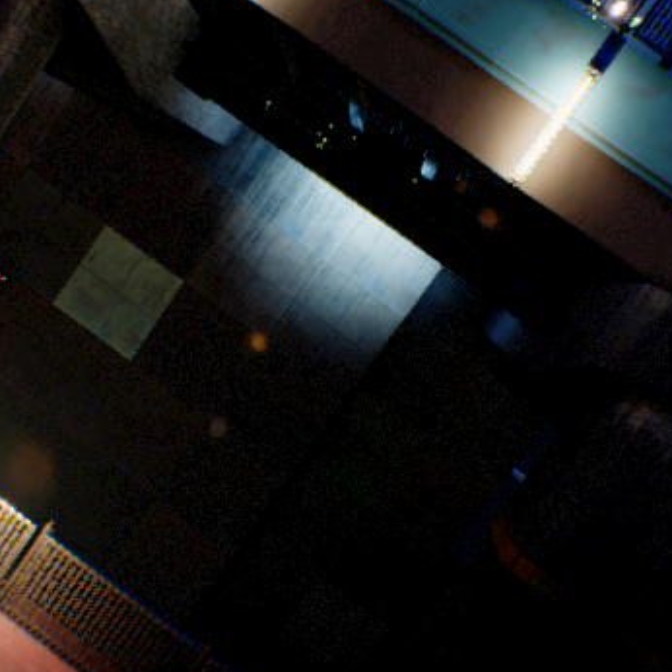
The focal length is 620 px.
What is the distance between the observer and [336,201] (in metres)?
18.1

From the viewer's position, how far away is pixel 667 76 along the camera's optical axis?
848 cm

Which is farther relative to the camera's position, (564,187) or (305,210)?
(305,210)

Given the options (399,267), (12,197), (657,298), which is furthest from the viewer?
(12,197)

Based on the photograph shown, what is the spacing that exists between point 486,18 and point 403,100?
1670 mm

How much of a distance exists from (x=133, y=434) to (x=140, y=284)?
4651 mm

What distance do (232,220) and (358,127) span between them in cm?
721

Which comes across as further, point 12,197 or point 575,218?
point 12,197

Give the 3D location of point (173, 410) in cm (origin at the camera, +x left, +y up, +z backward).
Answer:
(493, -217, -1953)

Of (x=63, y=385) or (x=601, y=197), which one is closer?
(x=601, y=197)

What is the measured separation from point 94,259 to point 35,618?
12.8 metres

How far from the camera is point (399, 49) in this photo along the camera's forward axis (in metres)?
8.93

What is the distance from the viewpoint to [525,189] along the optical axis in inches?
353

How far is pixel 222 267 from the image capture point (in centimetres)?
1874

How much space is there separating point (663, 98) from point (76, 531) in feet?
65.3

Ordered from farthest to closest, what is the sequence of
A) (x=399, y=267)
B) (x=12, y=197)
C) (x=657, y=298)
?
(x=12, y=197)
(x=399, y=267)
(x=657, y=298)

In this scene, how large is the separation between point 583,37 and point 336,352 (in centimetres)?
1169

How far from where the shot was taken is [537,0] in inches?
337

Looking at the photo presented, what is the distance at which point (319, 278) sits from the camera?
18.4 meters

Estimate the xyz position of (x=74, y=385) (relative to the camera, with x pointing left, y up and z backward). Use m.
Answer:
(8.07, -1.40, -19.82)

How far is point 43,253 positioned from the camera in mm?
19393

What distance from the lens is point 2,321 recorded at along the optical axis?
1985cm

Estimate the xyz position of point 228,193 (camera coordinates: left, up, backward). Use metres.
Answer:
(3.18, 4.38, -18.43)
